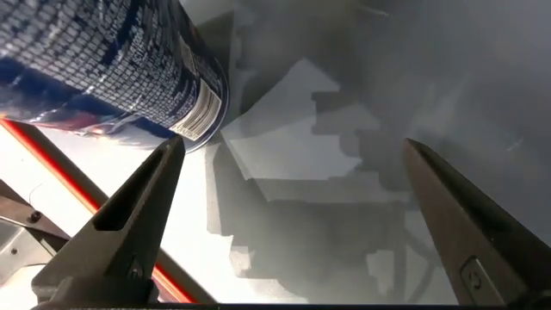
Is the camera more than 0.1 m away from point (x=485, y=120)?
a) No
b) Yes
b

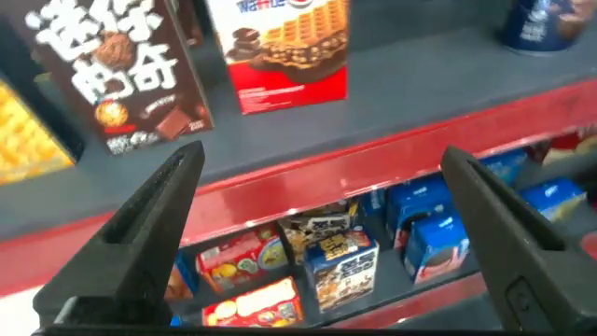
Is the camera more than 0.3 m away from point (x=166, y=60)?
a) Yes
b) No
b

